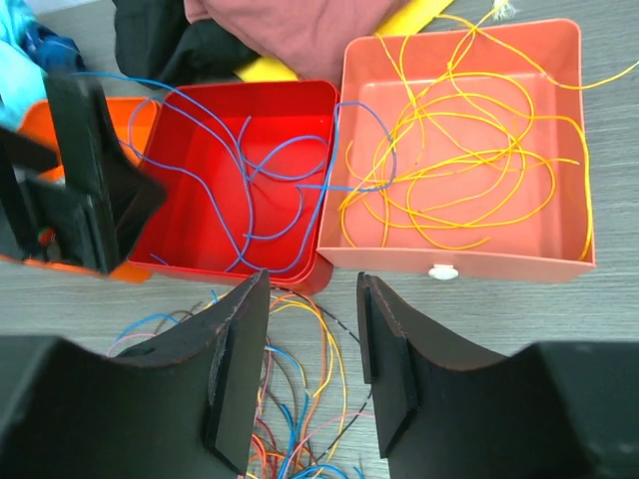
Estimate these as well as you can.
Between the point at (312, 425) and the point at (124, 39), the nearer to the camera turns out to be the point at (312, 425).
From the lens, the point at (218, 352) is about 79 millimetres away.
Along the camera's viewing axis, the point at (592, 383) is 32 millimetres out.
